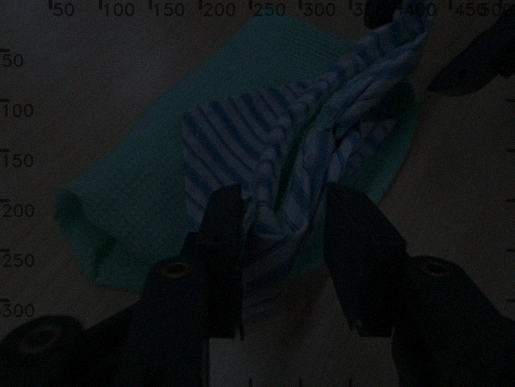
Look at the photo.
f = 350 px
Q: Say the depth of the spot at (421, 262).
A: 0.071 m
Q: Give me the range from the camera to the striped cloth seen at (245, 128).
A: 0.161 m
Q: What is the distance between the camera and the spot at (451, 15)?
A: 0.221 m
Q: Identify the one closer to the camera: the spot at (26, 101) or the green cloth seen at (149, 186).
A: The green cloth seen at (149, 186)
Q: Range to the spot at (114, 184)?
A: 0.132 m
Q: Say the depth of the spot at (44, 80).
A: 0.228 m
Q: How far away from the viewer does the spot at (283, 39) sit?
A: 0.201 m
